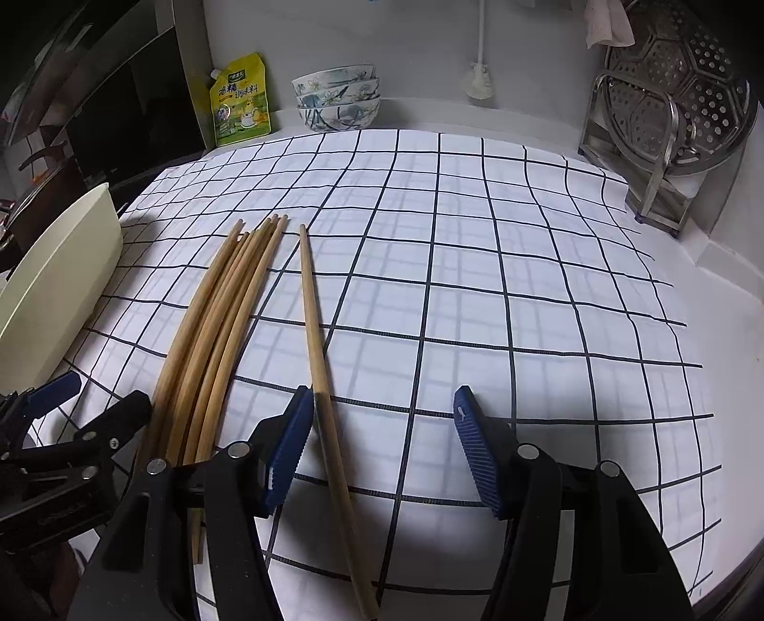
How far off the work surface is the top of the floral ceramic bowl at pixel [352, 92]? 8.0 cm.
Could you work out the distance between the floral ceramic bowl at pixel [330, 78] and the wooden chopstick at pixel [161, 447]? 39.4 cm.
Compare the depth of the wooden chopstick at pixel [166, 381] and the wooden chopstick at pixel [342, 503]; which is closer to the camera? The wooden chopstick at pixel [342, 503].
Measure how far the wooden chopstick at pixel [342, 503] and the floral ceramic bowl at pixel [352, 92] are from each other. 40.1 cm.
